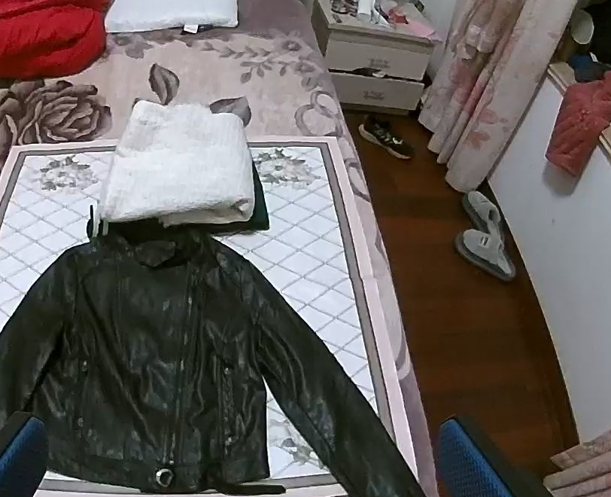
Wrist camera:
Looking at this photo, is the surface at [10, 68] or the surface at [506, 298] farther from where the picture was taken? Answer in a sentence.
The surface at [506, 298] is further away.

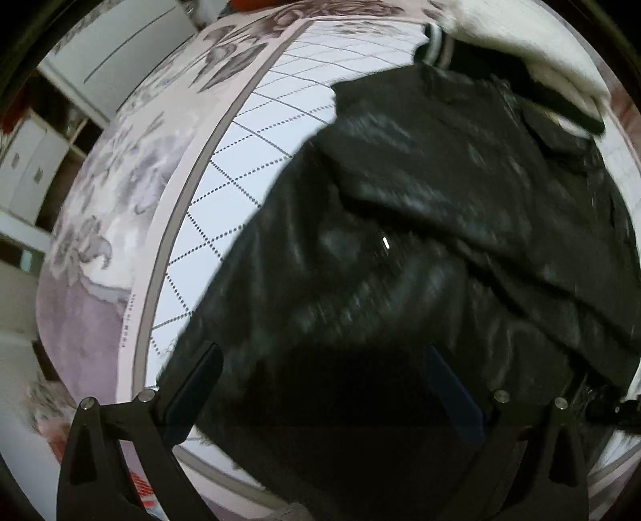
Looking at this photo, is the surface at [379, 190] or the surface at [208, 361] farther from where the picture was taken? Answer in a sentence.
The surface at [379, 190] is further away.

